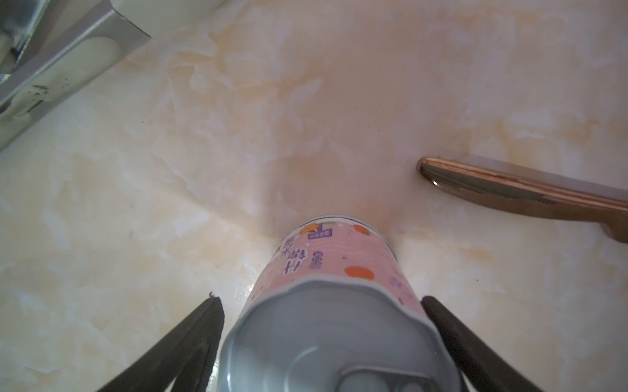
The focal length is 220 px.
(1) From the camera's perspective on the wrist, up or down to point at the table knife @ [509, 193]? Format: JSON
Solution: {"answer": "up"}
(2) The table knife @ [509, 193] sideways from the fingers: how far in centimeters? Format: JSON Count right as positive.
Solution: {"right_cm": 9.8}
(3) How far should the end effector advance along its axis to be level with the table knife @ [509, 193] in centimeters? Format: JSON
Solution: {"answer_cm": 3.4}
